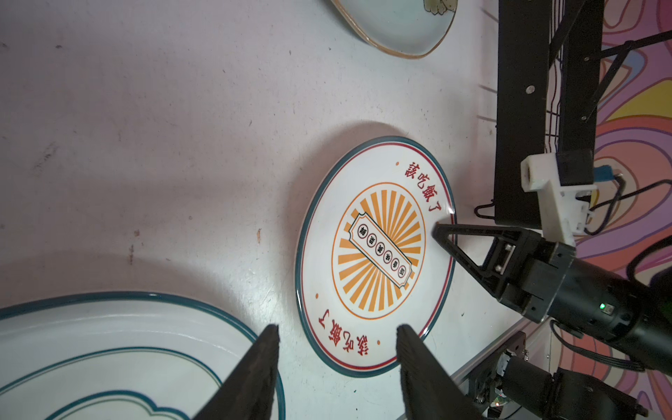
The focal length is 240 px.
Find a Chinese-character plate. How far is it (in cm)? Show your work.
Pixel: (374, 268)
Endpoints: (369, 375), (381, 137)
Span in the image = √((381 - 369)² + (375 - 137)²) = 238 px
Real span ≈ 19.9 cm
Distance from the camera = focal length · real span / span in the image = 240 · 19.9 / 238 = 20.1 cm
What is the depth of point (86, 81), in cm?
11.3
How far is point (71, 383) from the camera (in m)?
0.114
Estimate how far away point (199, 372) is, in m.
0.143
